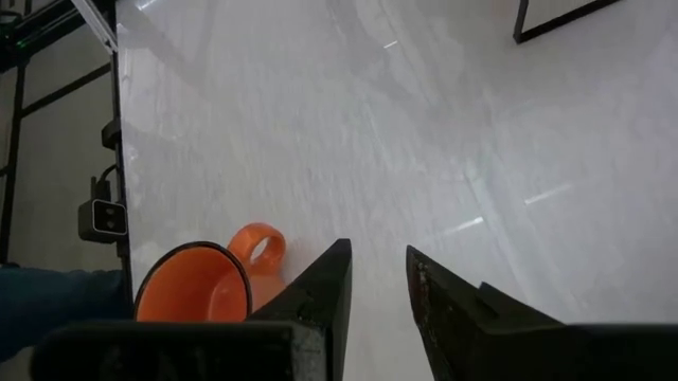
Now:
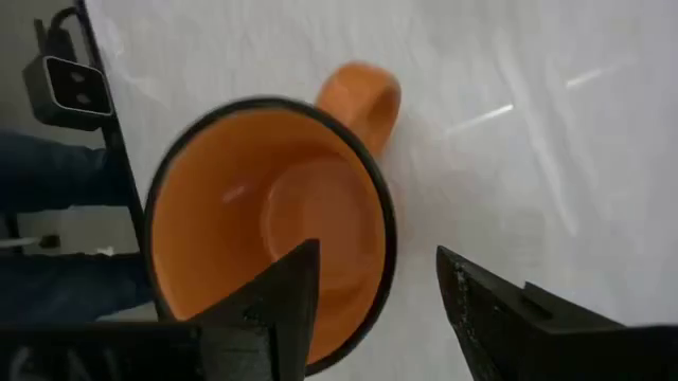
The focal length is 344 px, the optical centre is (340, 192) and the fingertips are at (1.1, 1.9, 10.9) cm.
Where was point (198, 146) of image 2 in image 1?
[169, 266]
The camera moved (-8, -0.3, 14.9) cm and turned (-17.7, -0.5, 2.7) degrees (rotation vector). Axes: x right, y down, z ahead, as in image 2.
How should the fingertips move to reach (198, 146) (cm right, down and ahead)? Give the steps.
In image 1: (169, 266)
Lens distortion: small, but the point shifts too little to triangulate reliably
Depth by eye ~ 15.0 cm
Right of the camera = (x - centre x) * depth / focal length = (198 - 340) * 15.0 / 344 = -6.2 cm
Down from the camera = (y - centre y) * depth / focal length = (146 - 192) * 15.0 / 344 = -2.0 cm
Offset = (right, down, depth) - fingertips = (-6.2, -2.0, 15.0) - (1.1, 1.9, 10.9) = (-7.3, -3.9, 4.1) cm
Would the fingertips close on that exact spot? no
